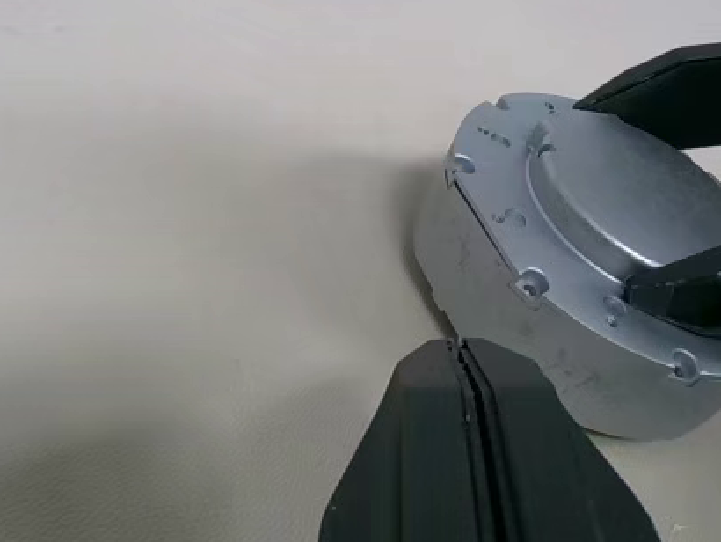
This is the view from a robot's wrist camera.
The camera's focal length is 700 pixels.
How far off is the point at column 174, row 449 from whoever took this picture? Report lengths in centimeters. Just the number.
11.6
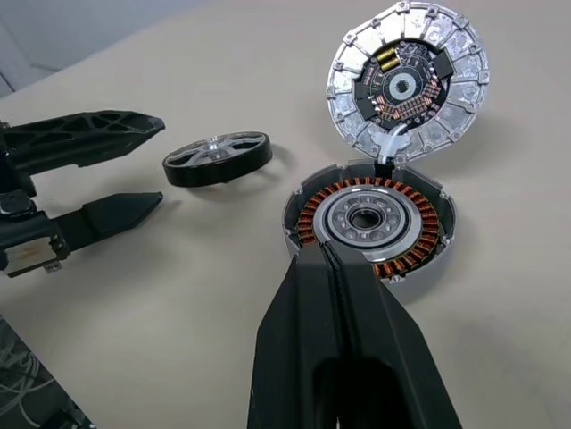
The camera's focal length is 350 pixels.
How far off is the point at column 409, row 284 from whoever took this picture? Report lengths in centimeters. Just the number.
19.1
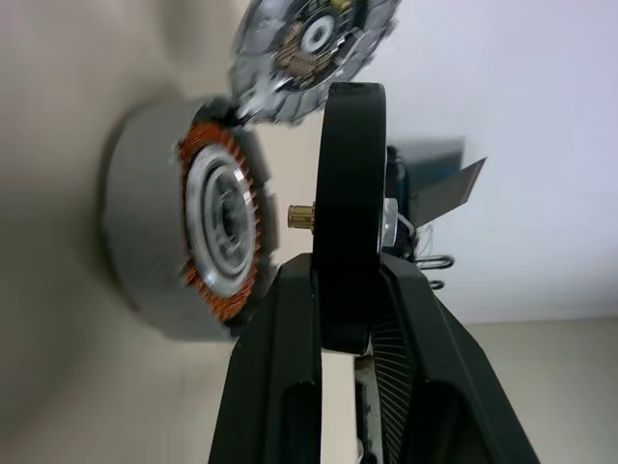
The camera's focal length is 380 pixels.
How far off is the point at column 210, row 213 from whoever took this picture? Report lengths in centimeters. Just the number.
13.1
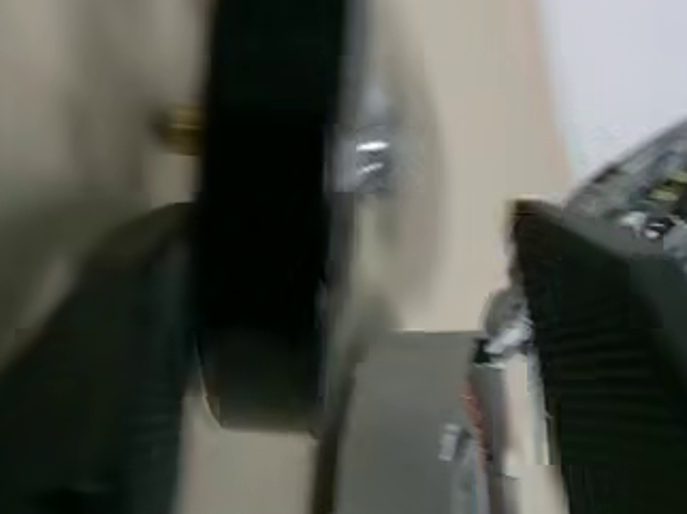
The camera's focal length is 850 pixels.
How far off is the point at column 368, row 316 from whoever took this picture? Report lengths in centimeters. Just the number.
22.2
